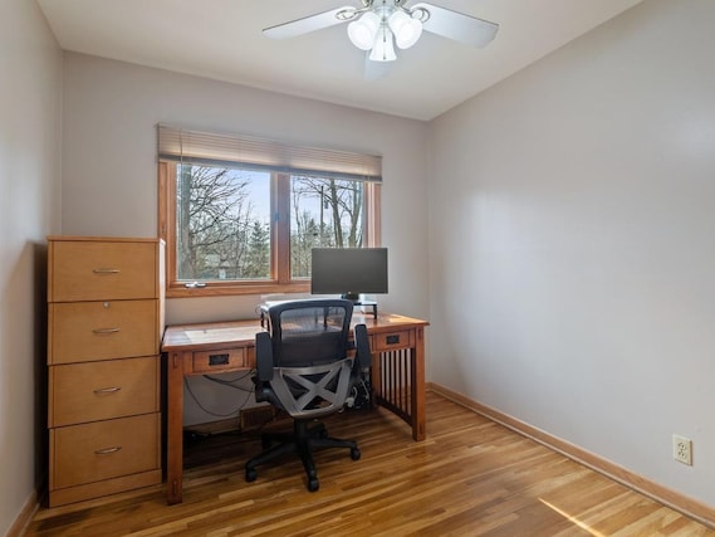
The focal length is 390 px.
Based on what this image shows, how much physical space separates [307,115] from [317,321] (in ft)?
5.73

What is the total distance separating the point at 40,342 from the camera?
6.64 ft

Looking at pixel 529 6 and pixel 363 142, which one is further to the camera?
pixel 363 142

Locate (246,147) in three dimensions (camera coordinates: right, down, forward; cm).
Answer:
(-79, -87, 281)

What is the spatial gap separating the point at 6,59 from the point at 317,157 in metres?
1.79

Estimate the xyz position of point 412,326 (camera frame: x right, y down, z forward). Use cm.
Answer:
(37, 38, 255)

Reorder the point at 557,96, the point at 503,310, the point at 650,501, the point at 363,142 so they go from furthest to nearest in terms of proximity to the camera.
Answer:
1. the point at 363,142
2. the point at 503,310
3. the point at 557,96
4. the point at 650,501

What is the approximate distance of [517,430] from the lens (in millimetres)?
2599

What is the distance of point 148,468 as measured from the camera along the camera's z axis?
2055 millimetres

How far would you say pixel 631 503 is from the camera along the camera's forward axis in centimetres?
180

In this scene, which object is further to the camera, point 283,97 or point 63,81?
point 283,97

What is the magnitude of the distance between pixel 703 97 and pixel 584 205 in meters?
0.69

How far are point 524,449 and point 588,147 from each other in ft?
6.06

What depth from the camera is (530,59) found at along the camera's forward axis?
242 cm

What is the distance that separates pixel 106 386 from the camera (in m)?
1.98

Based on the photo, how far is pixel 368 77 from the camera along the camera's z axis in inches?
85.2

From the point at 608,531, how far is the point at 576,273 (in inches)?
50.1

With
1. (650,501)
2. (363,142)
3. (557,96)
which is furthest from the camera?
(363,142)

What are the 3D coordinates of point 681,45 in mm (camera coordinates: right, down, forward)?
(1504, -1031, 1727)

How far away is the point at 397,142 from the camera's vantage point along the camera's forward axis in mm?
3392

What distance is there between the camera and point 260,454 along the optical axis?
7.26ft

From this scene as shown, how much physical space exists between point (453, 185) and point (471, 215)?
35 cm

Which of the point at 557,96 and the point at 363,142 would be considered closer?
the point at 557,96
